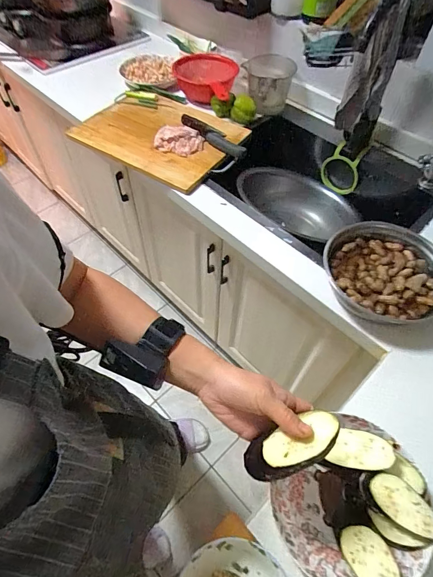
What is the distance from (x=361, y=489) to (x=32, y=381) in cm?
41.4

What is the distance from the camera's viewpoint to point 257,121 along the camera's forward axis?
1.001 metres

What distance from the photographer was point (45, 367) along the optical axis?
0.855 feet

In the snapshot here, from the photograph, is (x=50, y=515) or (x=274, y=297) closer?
(x=50, y=515)

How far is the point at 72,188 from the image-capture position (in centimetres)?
151.9

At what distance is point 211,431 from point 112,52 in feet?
4.430

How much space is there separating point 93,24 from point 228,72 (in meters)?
0.522

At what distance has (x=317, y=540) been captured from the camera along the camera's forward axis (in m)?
0.428

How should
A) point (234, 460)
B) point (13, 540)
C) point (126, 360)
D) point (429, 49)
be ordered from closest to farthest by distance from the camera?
point (13, 540), point (126, 360), point (429, 49), point (234, 460)

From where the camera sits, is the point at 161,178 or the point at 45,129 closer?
the point at 161,178

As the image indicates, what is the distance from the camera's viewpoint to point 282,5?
42.01 inches

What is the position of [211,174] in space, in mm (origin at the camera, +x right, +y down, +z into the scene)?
(-12, -274, 832)

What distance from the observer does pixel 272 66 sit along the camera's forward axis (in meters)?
1.005

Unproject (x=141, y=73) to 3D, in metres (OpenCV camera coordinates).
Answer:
(-0.236, -0.677, 1.091)

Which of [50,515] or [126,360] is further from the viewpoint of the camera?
[126,360]

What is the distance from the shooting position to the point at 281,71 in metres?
1.006

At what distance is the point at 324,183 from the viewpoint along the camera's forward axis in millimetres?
1039

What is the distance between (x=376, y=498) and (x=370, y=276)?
36.4 cm

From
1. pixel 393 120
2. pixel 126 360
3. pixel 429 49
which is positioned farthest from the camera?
pixel 393 120

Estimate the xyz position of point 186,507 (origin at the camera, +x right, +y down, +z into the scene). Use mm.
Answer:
(-94, 686, 1082)

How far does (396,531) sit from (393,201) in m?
0.767

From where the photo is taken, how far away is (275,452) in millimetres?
348

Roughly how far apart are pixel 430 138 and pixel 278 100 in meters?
0.406
